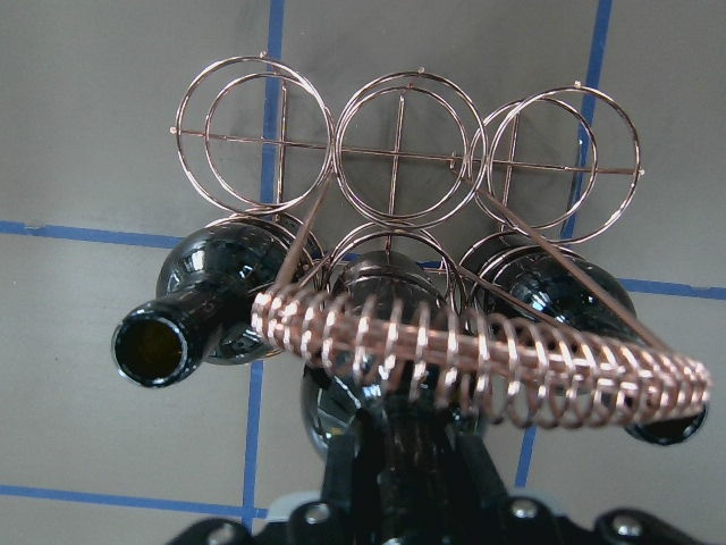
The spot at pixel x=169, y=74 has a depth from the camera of 0.389 metres.
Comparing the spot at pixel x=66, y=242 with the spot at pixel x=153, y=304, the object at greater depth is the spot at pixel x=66, y=242.
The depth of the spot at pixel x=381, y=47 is 0.385 metres.
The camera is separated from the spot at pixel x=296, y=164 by 0.403 metres.
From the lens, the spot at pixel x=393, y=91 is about 0.392 metres away.
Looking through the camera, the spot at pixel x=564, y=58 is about 0.387 metres away.
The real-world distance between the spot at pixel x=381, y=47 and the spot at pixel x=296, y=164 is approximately 0.107 metres.
